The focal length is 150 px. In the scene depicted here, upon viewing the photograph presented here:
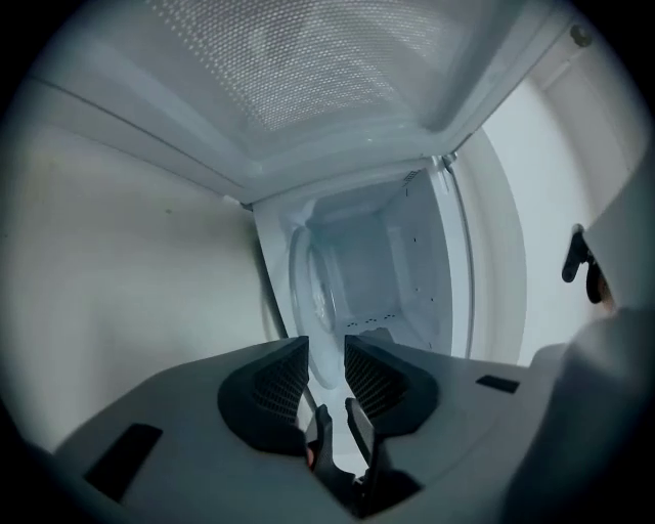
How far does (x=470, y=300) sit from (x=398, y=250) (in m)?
0.224

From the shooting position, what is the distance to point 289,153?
102mm

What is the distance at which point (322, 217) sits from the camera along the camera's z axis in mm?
371

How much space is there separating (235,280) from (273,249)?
5.4cm

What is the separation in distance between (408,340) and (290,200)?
35.3 centimetres

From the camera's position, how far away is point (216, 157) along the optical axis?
7.7 centimetres

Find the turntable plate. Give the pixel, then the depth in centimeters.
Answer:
[315, 291], 27.3 centimeters

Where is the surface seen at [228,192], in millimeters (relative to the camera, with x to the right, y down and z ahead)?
(-93, -64, 121)

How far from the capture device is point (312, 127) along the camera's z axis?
8.3 cm

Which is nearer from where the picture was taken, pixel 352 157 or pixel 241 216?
pixel 352 157

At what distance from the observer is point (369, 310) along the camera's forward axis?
442 mm

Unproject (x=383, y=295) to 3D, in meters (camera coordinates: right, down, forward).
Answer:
(0.158, 0.096, 0.432)

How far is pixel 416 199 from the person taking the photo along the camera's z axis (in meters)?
0.196

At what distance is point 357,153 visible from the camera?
117 mm

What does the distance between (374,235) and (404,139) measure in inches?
12.70

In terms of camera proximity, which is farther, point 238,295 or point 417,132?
point 238,295

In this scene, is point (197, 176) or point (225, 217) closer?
point (197, 176)

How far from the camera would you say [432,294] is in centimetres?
24.9
